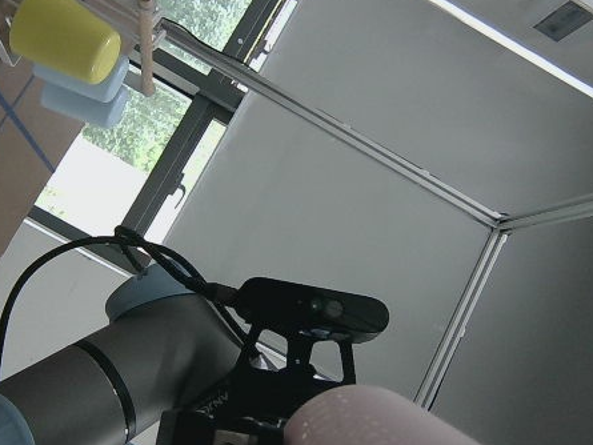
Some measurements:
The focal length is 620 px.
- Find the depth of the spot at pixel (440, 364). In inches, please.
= 54.0
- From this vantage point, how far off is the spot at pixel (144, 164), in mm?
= 2695
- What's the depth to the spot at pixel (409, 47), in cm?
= 288.4
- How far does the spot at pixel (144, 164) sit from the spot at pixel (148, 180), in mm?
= 74
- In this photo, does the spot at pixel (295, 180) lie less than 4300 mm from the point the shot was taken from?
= Yes
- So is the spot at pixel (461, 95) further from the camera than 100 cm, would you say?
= Yes
